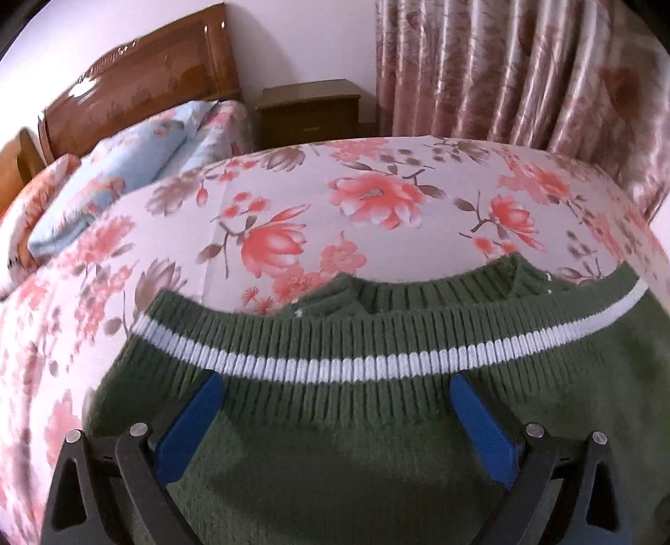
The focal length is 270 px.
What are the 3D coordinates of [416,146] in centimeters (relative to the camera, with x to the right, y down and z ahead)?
(8.9, -14.0, 26.5)

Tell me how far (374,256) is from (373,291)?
39 mm

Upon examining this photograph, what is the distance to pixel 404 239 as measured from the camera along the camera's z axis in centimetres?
18.2

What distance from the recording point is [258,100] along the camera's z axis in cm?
110.3

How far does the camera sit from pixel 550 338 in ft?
0.347

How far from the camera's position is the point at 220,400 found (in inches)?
4.00

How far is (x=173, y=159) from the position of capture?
2.458 feet

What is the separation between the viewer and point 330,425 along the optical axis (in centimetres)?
10.7

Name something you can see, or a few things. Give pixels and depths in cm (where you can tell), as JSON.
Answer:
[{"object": "wooden headboard", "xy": [140, 87]}, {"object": "floral bedsheet", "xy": [338, 205], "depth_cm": 20.8}, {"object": "small green knit sweater", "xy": [360, 447], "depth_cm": 10.1}, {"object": "bedside cabinet", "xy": [311, 108], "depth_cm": 106.6}]

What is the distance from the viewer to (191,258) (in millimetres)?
186

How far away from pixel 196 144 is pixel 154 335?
926mm

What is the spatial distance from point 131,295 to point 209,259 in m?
0.076

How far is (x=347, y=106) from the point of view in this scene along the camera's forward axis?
1.077 metres

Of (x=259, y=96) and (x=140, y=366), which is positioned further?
(x=259, y=96)

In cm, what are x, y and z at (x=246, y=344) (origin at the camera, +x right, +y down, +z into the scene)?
(-4.3, 3.5, 12.4)

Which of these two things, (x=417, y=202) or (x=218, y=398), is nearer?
(x=218, y=398)

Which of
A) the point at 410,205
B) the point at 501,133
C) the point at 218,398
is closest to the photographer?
the point at 218,398

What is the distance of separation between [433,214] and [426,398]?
0.141 metres
